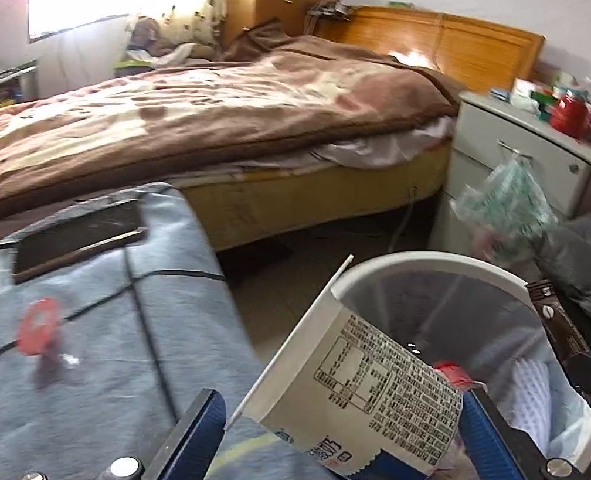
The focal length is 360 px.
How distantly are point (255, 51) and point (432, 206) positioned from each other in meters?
1.43

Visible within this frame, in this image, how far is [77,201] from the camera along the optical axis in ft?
1.96

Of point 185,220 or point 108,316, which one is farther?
point 185,220

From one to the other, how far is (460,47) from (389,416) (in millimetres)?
1476

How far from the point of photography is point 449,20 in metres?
1.18

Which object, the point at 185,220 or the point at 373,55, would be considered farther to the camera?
the point at 373,55

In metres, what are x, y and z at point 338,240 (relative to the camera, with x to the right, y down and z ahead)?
(0.137, 0.002, 1.172)

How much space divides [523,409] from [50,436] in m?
0.35

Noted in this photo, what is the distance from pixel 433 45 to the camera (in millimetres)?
1287

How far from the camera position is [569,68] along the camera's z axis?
860 mm

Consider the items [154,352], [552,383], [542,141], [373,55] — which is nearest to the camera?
[154,352]

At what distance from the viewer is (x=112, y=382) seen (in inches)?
8.03

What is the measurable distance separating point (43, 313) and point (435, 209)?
1.06 m

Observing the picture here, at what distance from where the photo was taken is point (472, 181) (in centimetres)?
86.5

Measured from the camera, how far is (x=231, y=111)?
92.5cm

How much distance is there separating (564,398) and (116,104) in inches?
55.28

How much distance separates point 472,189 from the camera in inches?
31.67

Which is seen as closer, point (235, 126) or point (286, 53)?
point (235, 126)

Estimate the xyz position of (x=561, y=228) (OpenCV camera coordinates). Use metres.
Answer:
(0.445, -0.038, 0.493)

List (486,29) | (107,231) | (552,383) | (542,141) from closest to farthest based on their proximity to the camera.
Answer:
(552,383), (107,231), (542,141), (486,29)

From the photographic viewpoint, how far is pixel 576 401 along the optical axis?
0.20 metres

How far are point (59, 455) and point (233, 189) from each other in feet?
2.08

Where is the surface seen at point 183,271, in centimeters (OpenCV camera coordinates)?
(-9.4, 2.4, 29.3)
